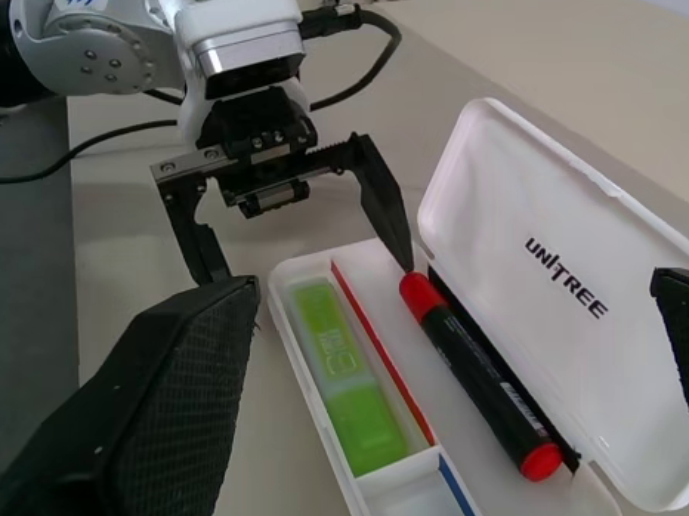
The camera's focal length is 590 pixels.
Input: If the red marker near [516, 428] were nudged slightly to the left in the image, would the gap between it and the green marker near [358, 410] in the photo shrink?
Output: Yes.
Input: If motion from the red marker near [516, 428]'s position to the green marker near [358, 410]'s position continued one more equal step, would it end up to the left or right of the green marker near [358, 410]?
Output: Left.
